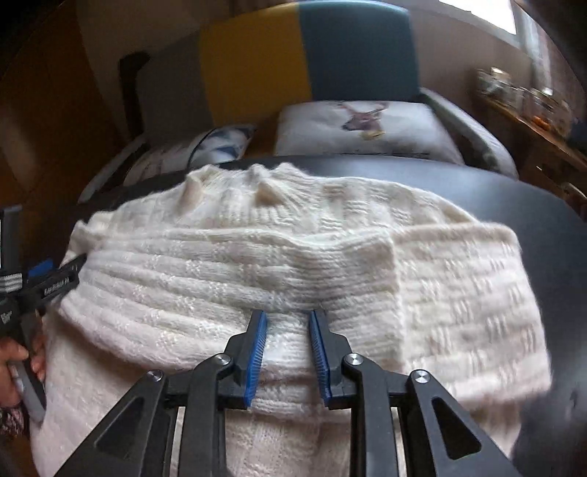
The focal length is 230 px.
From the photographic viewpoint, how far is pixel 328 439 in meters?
0.084

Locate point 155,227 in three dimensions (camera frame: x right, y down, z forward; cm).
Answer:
(-13.3, -2.9, 19.9)

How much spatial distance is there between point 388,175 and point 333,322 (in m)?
0.192

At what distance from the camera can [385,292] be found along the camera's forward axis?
0.111 meters

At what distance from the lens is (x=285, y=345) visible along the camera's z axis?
0.106 metres

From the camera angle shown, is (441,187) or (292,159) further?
(292,159)

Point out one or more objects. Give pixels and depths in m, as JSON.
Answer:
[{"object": "sweater", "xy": [294, 264], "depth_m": 0.130}]

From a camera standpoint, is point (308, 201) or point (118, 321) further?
point (308, 201)

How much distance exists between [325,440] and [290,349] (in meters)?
0.054

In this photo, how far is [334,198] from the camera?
0.189m

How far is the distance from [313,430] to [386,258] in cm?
10.1

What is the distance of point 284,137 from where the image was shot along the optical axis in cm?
53.4

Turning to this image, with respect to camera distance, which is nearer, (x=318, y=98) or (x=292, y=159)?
(x=292, y=159)

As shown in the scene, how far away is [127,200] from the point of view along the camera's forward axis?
12.27 inches

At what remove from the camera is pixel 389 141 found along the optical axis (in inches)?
17.80

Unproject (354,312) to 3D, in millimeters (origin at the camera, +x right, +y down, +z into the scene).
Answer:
(34, 29, 110)

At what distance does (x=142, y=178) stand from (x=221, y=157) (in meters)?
0.298

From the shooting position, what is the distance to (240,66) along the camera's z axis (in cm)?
55.6
